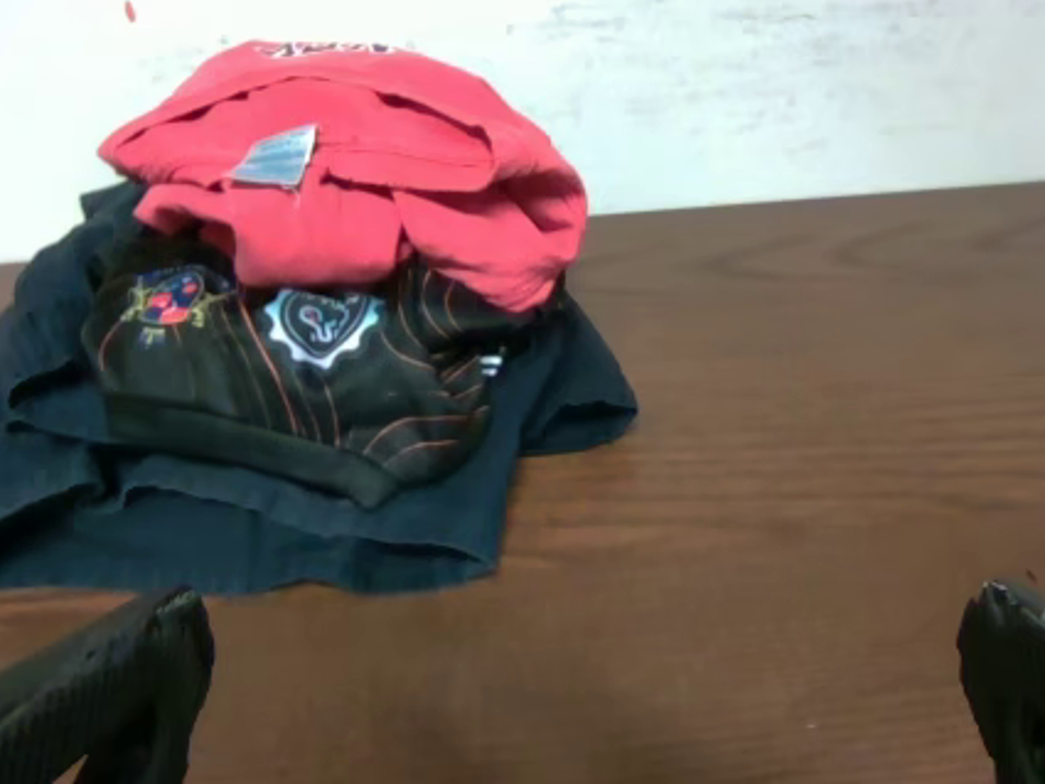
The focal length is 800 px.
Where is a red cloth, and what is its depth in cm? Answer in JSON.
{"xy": [441, 178], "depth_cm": 33.7}
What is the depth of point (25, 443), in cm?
31.4
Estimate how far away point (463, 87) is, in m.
0.375
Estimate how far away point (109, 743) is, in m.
0.078
